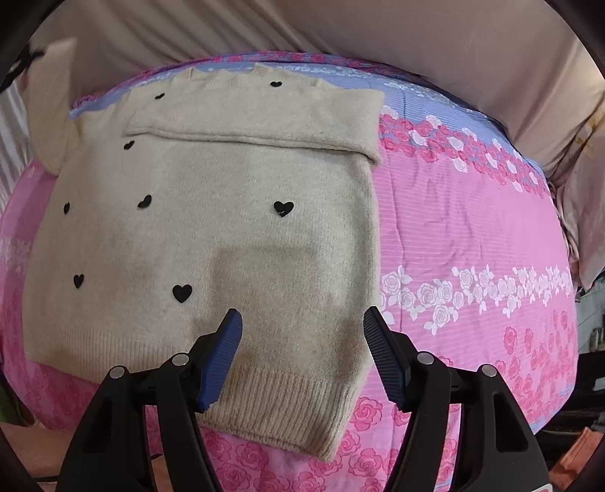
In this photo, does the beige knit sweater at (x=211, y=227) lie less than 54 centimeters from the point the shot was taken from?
yep
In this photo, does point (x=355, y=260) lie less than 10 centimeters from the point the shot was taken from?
nope
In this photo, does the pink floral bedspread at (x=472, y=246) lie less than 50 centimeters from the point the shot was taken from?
yep
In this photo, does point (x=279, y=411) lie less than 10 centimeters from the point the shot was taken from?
nope
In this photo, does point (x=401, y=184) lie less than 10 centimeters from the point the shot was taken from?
nope
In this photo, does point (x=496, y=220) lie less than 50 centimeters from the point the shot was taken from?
yep
